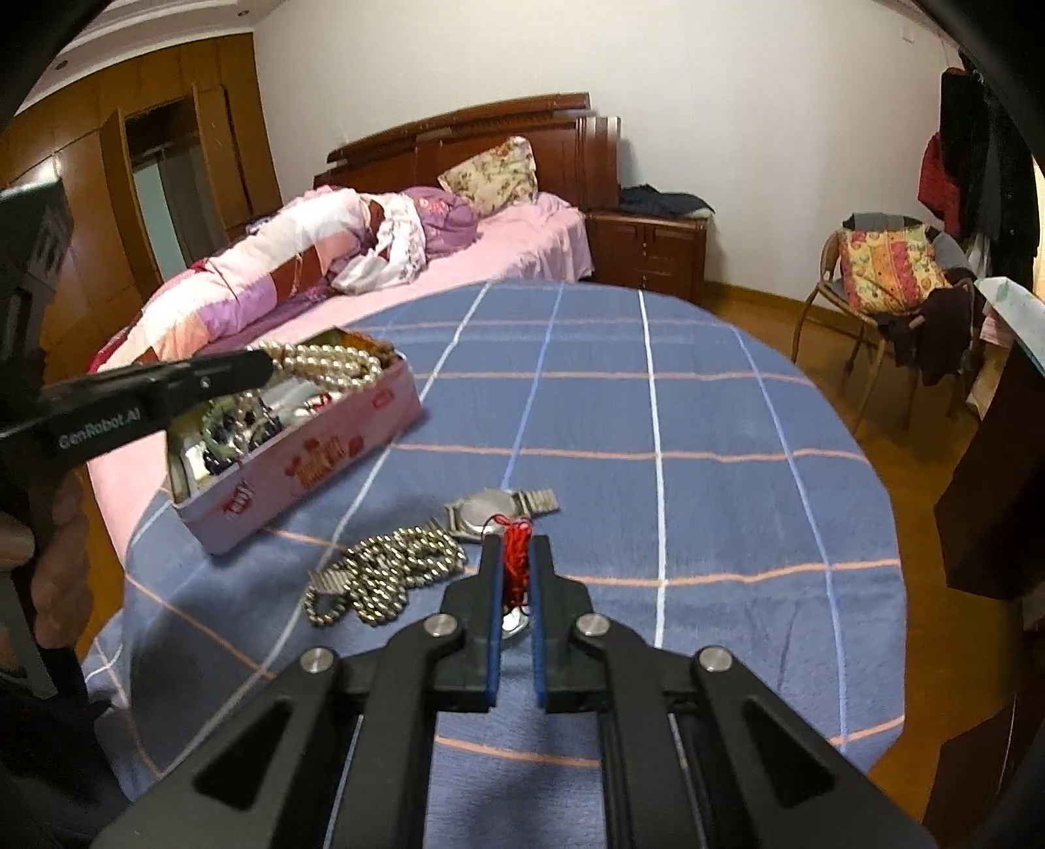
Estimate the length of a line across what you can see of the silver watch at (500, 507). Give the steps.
True span ≈ 6.1 cm
Edge pixels: (447, 528), (548, 489)
Span in the image = √((548 - 447)² + (528 - 489)²) = 108 px
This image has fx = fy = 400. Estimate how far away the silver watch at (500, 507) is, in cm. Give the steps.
Distance = focal length × true span / span in the image = 400 × 6.1 / 108 = 22.6 cm
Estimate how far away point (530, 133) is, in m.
1.477
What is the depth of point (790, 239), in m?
1.433
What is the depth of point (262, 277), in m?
0.845
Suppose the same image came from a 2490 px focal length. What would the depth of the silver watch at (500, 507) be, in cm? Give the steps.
Distance = focal length × true span / span in the image = 2490 × 6.1 / 108 = 140.6 cm
